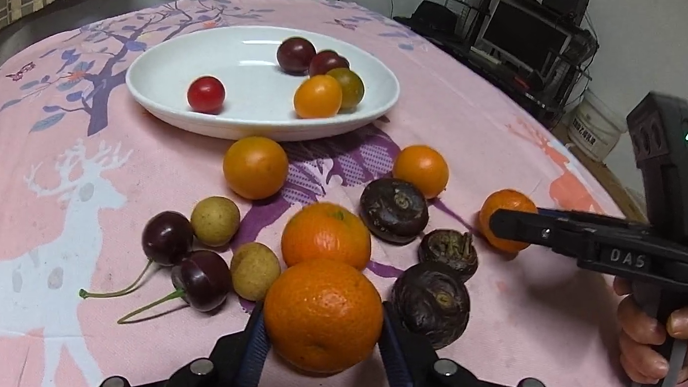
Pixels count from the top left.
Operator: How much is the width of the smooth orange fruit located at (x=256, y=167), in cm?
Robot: 3.7 cm
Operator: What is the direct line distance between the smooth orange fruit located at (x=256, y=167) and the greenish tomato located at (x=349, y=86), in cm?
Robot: 12.4 cm
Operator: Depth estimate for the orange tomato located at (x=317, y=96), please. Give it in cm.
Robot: 20.7 cm
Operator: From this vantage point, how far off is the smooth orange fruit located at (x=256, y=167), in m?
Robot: 0.160 m
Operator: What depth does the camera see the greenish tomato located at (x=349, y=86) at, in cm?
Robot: 22.8 cm
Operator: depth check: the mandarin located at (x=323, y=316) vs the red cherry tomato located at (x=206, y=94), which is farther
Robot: The red cherry tomato
